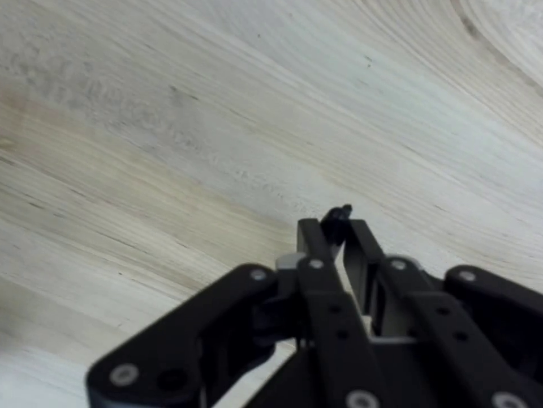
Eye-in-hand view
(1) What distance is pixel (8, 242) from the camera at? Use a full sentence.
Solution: The depth of pixel (8, 242) is 27.0 centimeters.
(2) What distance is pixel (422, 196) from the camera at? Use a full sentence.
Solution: The depth of pixel (422, 196) is 27.5 centimeters.
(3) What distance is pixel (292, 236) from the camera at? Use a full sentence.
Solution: The depth of pixel (292, 236) is 28.0 centimeters.
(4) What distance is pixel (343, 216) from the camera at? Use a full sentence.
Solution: The depth of pixel (343, 216) is 17.3 centimeters.
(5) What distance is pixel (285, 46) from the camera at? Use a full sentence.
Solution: The depth of pixel (285, 46) is 23.4 centimeters.
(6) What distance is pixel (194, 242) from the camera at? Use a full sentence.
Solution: The depth of pixel (194, 242) is 27.7 centimeters.
